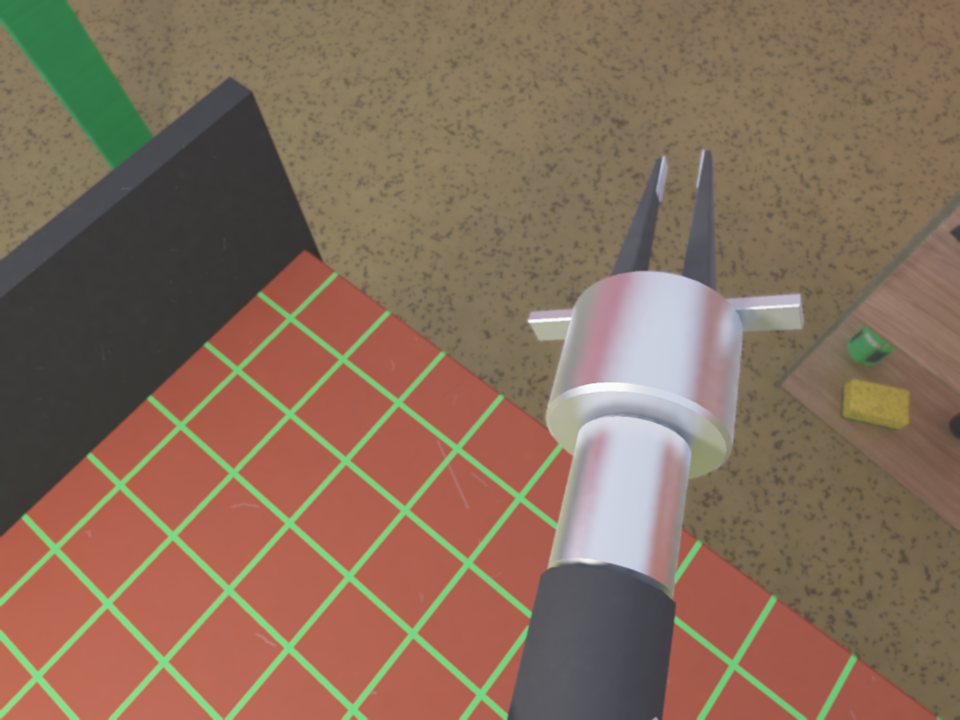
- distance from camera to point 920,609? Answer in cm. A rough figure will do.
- about 112 cm
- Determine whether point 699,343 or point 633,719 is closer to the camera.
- point 633,719
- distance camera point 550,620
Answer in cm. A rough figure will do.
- about 21 cm
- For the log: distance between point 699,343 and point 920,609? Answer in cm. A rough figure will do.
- about 115 cm
